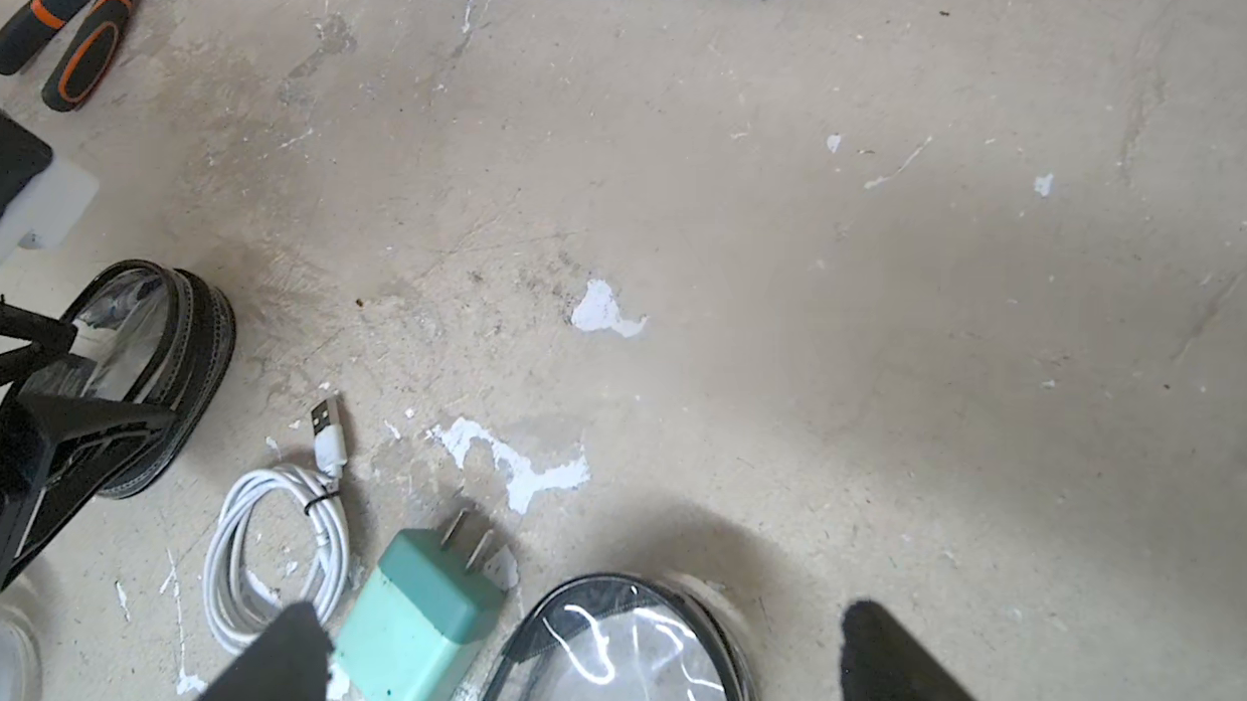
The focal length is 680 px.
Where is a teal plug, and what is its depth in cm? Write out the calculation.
Position in the image: (424, 612)
Edge pixels: (367, 583), (478, 650)
Apparent size = √((478 − 367)² + (650 − 583)²) = 130 px
True size ≈ 4.4 cm
Distance from the camera = focal length × true size / apparent size = 680 × 4.4 / 130 = 23.0 cm
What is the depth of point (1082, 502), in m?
0.20
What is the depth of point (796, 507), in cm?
22.7
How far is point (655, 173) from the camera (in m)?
0.29
